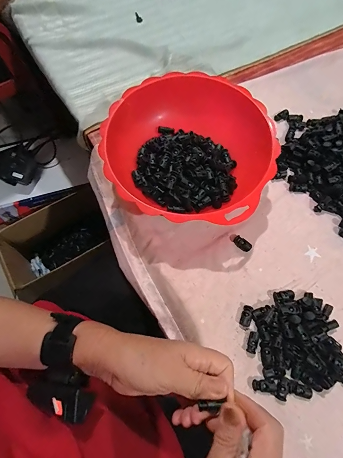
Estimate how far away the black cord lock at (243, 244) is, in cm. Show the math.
Edge pixels: (233, 237), (250, 250)
Physical size ≈ 3.2 cm
Size in the image = √((250 − 233)² + (250 − 237)²) = 21 px
Focal length ≈ 270 px
Distance from the camera = focal length × physical size ÷ size in the image = 270 × 3.2 ÷ 21 = 41.1 cm
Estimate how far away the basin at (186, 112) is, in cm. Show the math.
Edge pixels: (98, 148), (280, 148)
Physical size ≈ 28.0 cm
Size in the image = 280 − 98 = 182 px
Distance from the camera = focal length × physical size ÷ size in the image = 270 × 28.0 ÷ 182 = 41.5 cm
